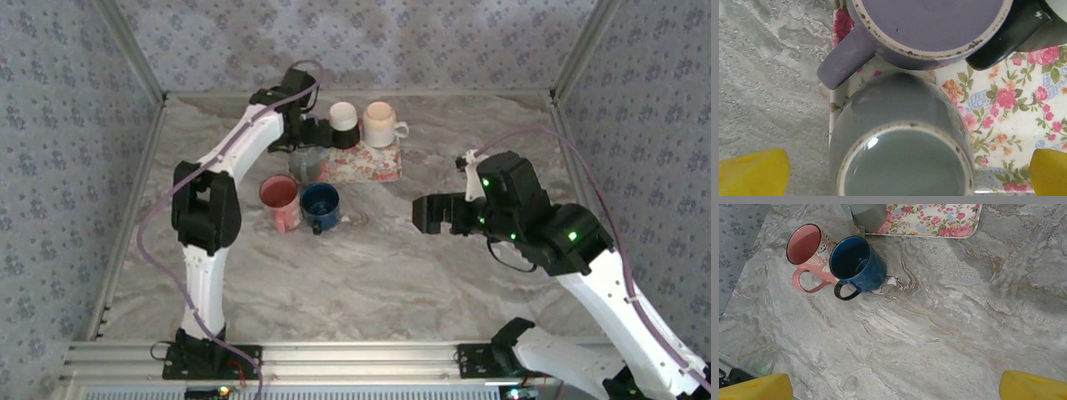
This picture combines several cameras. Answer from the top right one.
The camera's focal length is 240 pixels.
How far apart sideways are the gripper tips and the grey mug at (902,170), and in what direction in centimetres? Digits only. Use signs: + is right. -0.2
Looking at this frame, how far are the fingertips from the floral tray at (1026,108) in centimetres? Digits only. 14.5
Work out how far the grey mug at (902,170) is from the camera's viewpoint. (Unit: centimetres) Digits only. 9.2
